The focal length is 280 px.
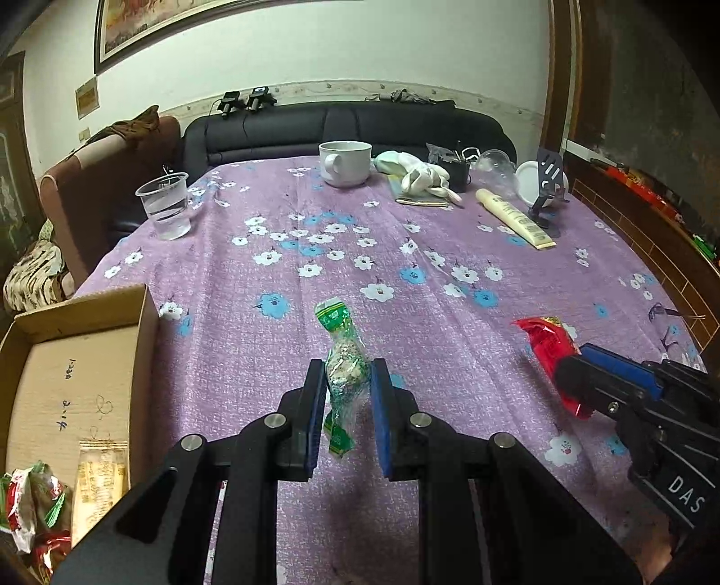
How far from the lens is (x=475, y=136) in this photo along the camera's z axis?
119.1 cm

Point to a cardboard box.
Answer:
[86, 383]

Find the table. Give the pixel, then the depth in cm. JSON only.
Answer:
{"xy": [450, 315], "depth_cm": 20.7}

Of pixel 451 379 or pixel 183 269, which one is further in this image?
pixel 183 269

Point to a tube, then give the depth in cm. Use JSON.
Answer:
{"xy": [515, 217], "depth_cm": 32.6}

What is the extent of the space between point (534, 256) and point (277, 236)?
31.1 centimetres

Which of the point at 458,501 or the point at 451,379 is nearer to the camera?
the point at 458,501

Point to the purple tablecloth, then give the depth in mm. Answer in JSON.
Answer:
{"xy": [405, 252], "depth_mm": 273}

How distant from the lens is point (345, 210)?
0.356 m

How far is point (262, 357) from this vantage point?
182mm

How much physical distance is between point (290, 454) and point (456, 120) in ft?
5.175

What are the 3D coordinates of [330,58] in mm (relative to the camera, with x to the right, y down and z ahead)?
(-91, -1308, 1124)

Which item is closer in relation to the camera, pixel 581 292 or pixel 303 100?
pixel 581 292

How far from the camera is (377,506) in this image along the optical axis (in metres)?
0.112

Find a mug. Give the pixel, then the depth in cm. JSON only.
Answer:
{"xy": [345, 163], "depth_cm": 38.9}

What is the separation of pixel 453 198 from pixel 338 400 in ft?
1.194

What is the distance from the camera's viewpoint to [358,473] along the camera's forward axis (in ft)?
0.417

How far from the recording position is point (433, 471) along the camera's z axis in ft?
0.188

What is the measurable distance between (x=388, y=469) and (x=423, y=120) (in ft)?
4.927

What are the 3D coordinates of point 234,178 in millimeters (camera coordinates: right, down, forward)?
(-218, -226, 475)

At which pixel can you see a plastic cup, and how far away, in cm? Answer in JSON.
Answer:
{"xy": [164, 206], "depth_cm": 28.6}

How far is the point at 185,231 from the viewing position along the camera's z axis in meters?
0.313

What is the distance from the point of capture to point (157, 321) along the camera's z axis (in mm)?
199
